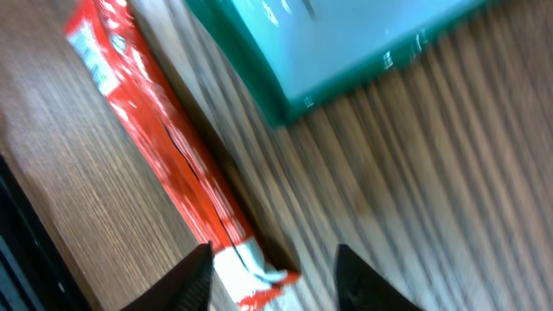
How do I reposition the tool tip sideways and up or down so it's aimed at the long red foil stick packet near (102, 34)?
7.5 cm left, 6.9 cm up
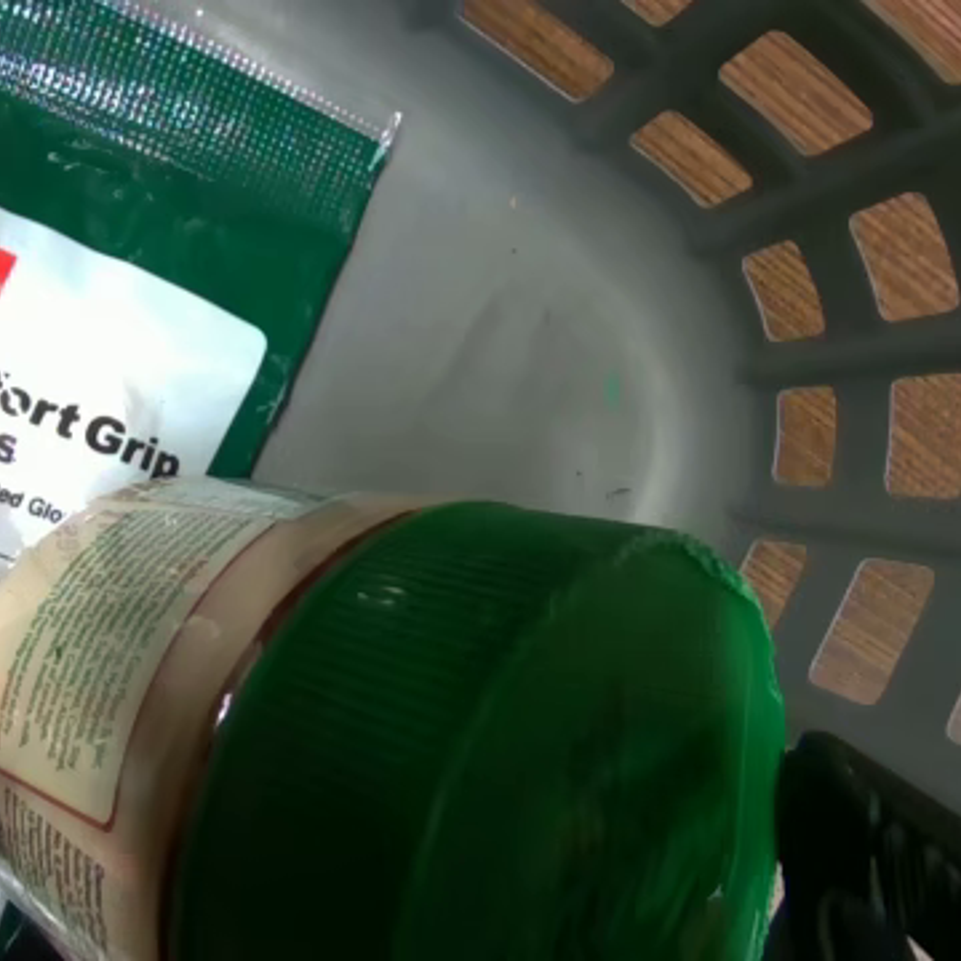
How do I reposition the tool tip sideways and up or down so it's aimed at the ribbed green cap?
0.9 cm right, 2.3 cm up
